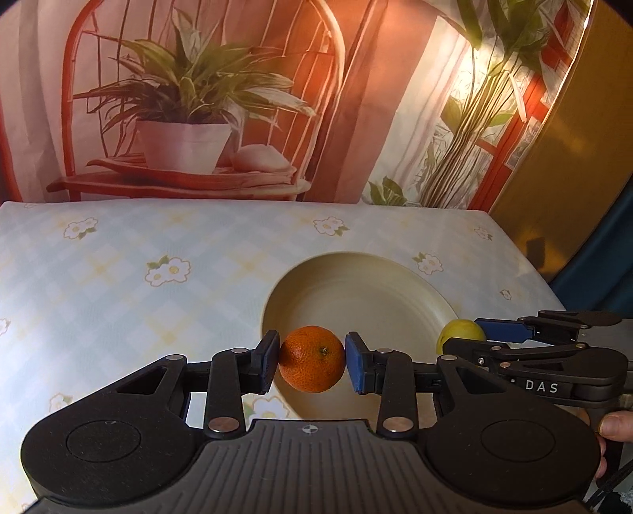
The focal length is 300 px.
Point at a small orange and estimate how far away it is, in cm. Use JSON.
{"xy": [311, 354], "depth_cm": 14.1}
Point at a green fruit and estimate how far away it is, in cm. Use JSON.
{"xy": [465, 329], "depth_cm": 21.3}
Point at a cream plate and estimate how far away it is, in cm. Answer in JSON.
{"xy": [368, 295], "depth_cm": 29.4}
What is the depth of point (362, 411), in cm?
21.0
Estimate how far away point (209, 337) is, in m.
0.228
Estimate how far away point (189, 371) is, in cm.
9.2
